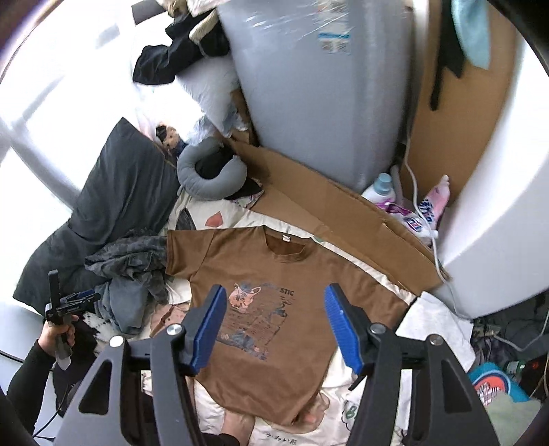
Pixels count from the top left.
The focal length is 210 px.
Of point (335,273) and point (279,106), the one in front from the camera's view is point (279,106).
Depth-wise, of point (174,106) and point (378,182), the nearer is point (378,182).
Depth-wise, of point (420,151) and point (364,135), the nearer is point (364,135).
The distance separating point (448,229) and point (335,273) is roughly 15.7 in.
